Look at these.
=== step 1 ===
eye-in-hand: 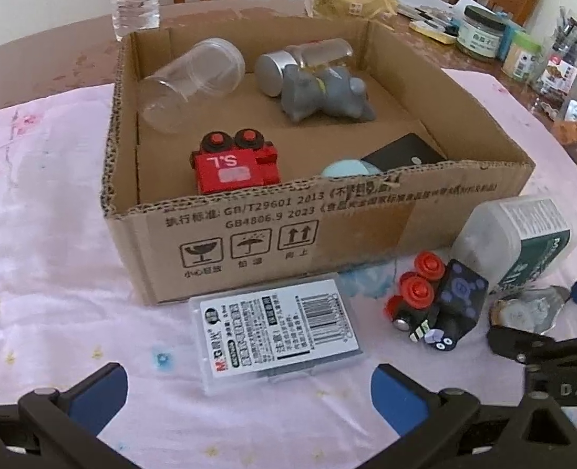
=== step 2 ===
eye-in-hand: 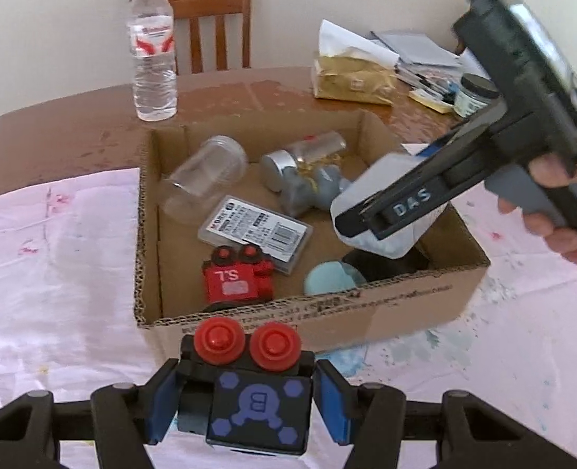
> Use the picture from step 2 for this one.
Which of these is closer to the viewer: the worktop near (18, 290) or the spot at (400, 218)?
The spot at (400, 218) is closer to the camera.
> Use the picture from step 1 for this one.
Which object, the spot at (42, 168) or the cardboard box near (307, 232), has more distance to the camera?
The spot at (42, 168), it's more distant.
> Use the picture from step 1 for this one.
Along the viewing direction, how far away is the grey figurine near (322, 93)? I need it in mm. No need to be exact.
That's 294 mm.
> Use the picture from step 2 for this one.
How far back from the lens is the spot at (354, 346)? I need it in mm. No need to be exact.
I'd say 294 mm.
